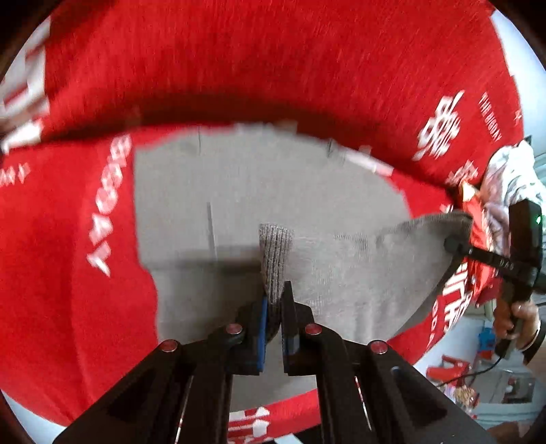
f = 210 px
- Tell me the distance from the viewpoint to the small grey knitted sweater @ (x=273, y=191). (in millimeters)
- about 257 millimeters
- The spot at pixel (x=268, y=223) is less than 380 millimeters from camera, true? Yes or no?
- yes
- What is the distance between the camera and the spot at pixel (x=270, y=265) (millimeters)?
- about 129 millimeters
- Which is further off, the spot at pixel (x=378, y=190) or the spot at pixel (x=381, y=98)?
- the spot at pixel (x=378, y=190)
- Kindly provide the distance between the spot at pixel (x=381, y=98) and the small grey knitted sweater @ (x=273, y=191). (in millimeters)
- about 234 millimeters
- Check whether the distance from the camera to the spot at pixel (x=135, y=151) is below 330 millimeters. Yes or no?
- yes
